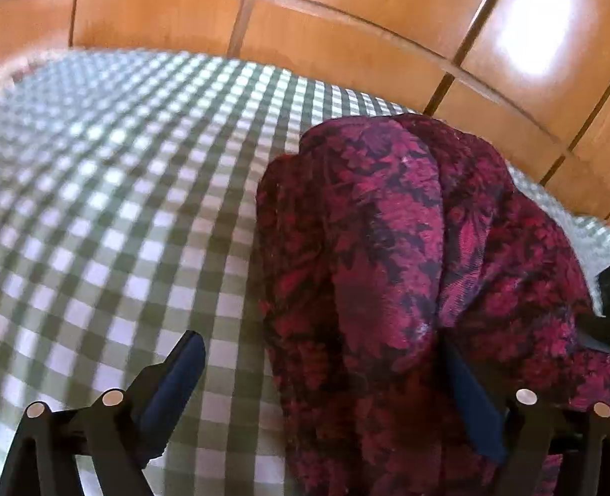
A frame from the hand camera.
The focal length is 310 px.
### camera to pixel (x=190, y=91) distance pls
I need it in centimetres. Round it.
It's about 38 cm away.

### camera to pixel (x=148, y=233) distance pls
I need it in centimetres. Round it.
It's about 21 cm away.

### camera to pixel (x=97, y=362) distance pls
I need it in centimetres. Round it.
It's about 14 cm away.

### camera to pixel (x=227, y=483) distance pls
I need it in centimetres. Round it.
It's about 12 cm away.

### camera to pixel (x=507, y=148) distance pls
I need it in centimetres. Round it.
It's about 56 cm away.

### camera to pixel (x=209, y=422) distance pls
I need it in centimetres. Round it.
It's about 14 cm away.

